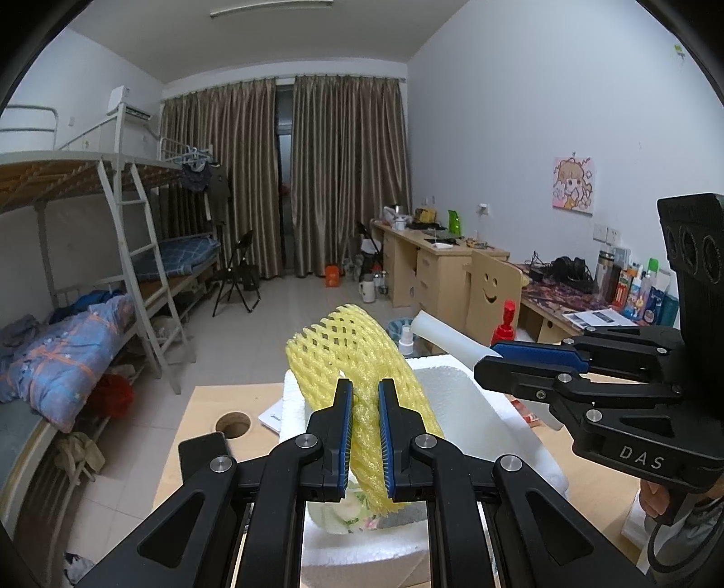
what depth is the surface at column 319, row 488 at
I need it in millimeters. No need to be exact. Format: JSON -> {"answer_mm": 65}
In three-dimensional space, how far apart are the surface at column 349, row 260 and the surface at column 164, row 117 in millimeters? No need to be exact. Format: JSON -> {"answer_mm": 3284}
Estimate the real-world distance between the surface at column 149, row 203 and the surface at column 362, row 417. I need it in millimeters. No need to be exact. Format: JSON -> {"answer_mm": 3846}
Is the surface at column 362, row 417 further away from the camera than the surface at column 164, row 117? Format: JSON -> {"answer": false}
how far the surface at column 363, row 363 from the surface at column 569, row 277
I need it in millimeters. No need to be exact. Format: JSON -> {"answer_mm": 1296}
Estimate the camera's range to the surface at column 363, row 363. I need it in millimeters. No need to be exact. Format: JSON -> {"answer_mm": 137}
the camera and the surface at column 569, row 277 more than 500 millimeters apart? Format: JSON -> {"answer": true}
